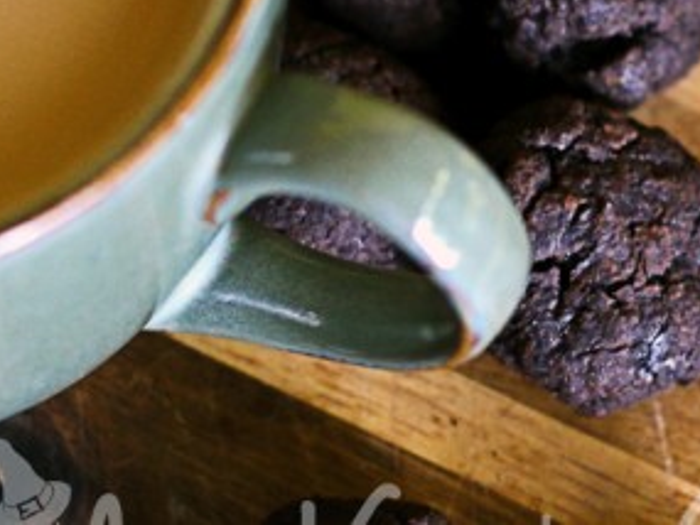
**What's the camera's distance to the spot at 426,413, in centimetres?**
40.2 centimetres

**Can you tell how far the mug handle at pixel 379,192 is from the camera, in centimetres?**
32.6 centimetres

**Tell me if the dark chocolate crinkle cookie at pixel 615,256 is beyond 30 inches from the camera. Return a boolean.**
False

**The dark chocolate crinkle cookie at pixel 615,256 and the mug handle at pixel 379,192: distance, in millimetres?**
70 millimetres

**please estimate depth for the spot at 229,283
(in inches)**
14.4 inches

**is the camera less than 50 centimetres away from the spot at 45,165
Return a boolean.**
True

